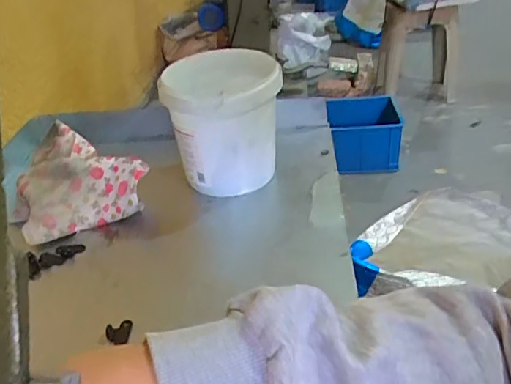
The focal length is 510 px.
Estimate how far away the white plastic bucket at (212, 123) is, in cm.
55.0
